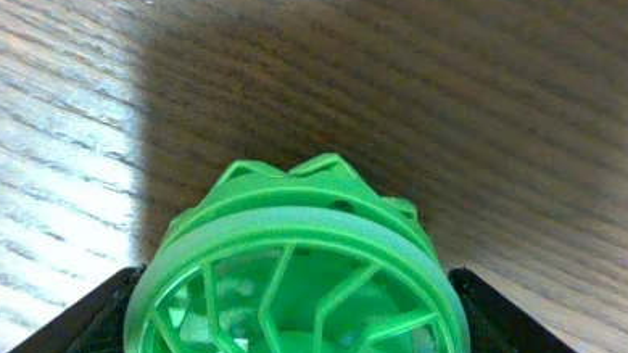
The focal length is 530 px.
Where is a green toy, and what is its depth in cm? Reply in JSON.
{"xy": [295, 305], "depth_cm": 7.5}
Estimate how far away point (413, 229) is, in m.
0.082
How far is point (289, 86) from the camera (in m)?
0.098
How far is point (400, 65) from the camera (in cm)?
9.8
